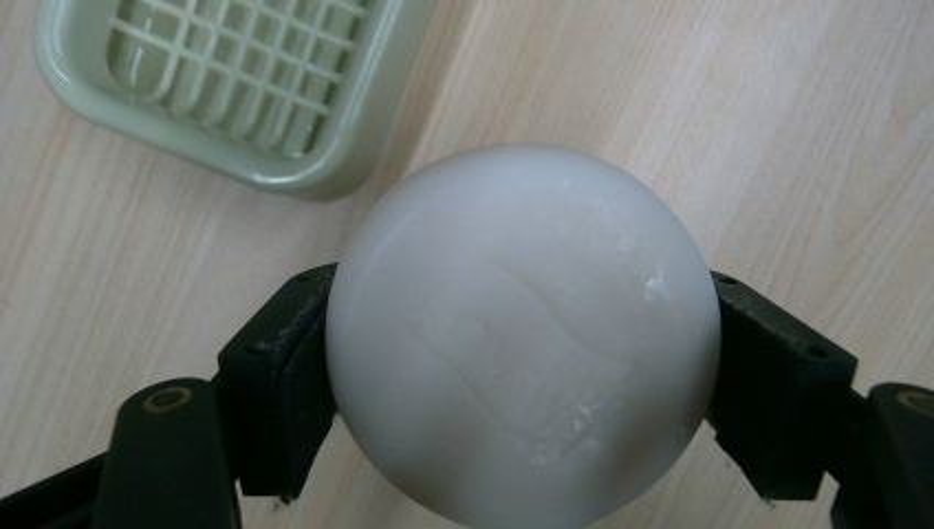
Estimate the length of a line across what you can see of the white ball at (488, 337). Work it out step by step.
True size ~ 6.3 cm
Edge pixels: (327, 337), (719, 337)
Size in the image = 719 - 327 = 392 px
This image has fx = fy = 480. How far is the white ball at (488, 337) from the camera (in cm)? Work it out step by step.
Depth = focal length * true size / size in the image = 480 * 6.3 / 392 = 7.7 cm
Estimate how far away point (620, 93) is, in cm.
15.4
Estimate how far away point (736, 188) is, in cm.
15.9
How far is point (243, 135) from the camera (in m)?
0.137
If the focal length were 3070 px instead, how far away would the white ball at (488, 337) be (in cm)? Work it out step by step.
Depth = focal length * true size / size in the image = 3070 * 6.3 / 392 = 49.3 cm
